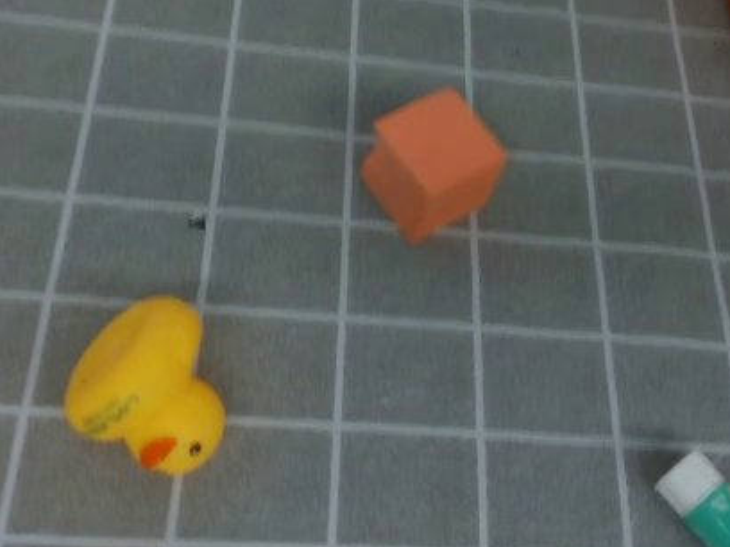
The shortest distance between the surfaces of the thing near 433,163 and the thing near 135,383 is 88 millimetres.
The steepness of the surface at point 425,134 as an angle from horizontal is 1°.
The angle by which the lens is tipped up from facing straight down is 29°.
